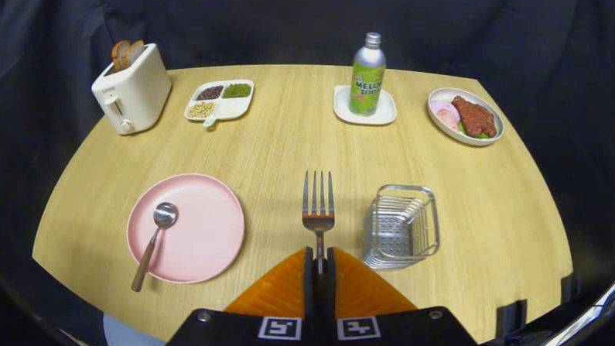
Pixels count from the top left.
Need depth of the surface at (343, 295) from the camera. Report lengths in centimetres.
~9.4 cm

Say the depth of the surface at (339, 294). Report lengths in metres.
~0.095 m

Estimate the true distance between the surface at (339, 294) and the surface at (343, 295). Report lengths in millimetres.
~2 mm

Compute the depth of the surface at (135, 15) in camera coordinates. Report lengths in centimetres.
~58.4 cm

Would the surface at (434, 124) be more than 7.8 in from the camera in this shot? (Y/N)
Y

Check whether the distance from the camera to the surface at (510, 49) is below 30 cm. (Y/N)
N

